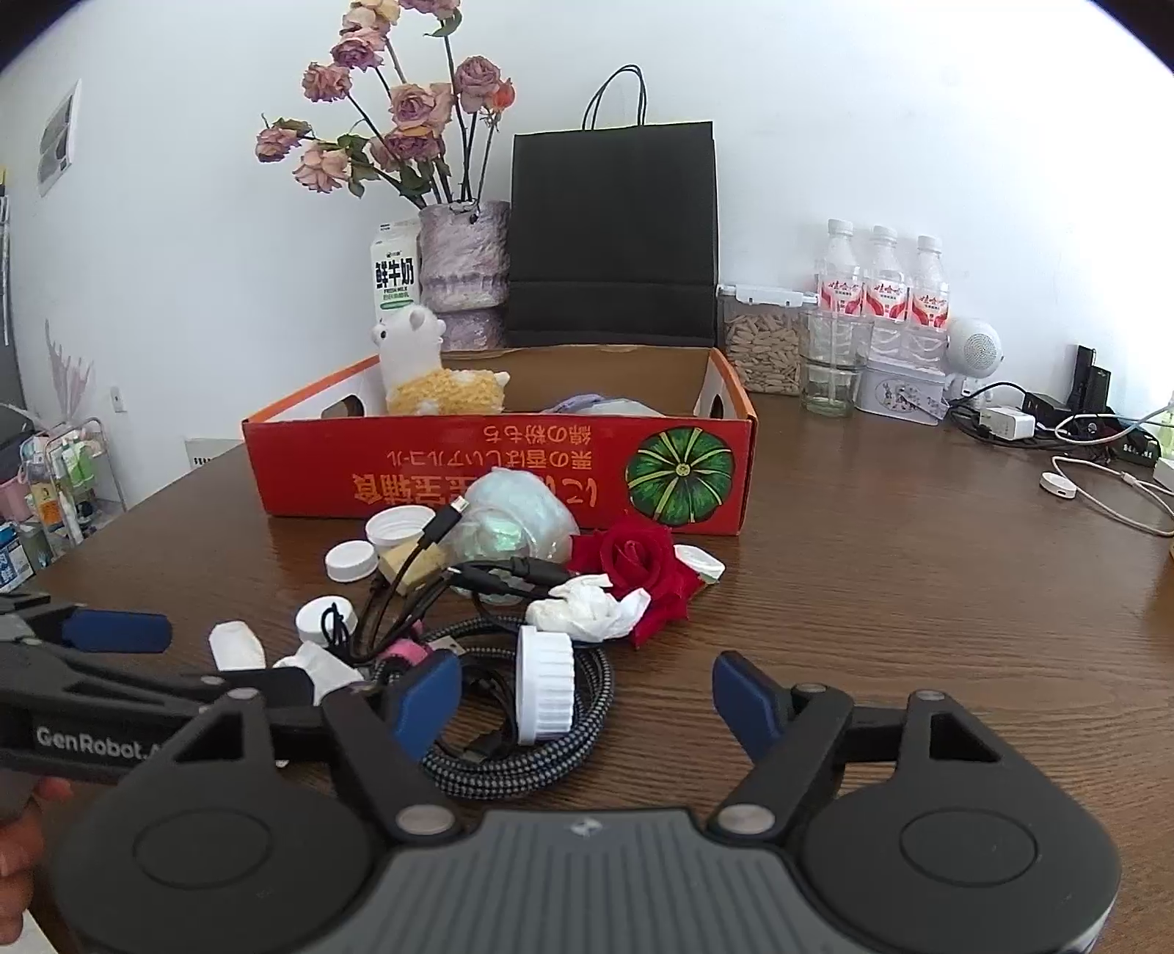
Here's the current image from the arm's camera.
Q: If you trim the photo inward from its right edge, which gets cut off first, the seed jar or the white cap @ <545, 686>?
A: The seed jar.
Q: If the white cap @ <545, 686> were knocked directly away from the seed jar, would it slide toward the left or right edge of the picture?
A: Left.
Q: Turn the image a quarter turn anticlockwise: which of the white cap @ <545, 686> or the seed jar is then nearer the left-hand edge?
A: The seed jar.
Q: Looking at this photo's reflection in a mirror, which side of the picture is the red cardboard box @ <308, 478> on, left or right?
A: Right.
